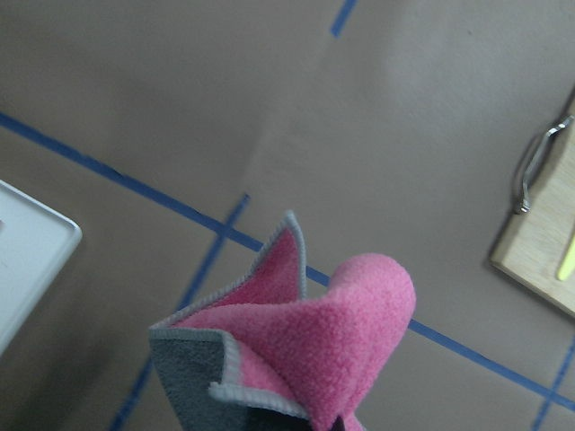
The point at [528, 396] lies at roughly 45 centimetres from the camera.
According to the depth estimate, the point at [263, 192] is 37 centimetres from the camera.
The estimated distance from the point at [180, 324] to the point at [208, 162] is 20 centimetres.
